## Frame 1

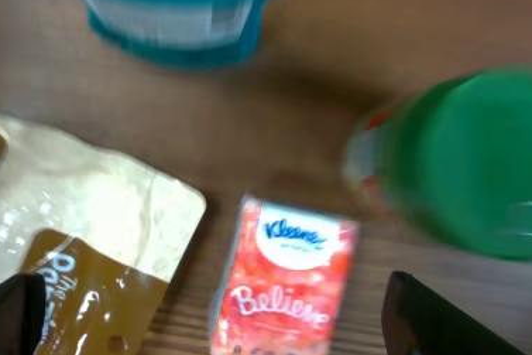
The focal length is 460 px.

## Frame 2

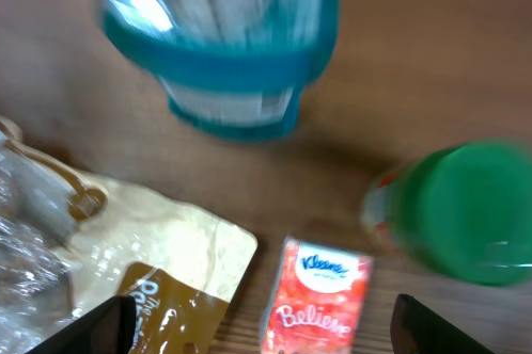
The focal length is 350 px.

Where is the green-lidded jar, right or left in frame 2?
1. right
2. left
1. right
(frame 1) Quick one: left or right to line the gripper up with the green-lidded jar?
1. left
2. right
2. right
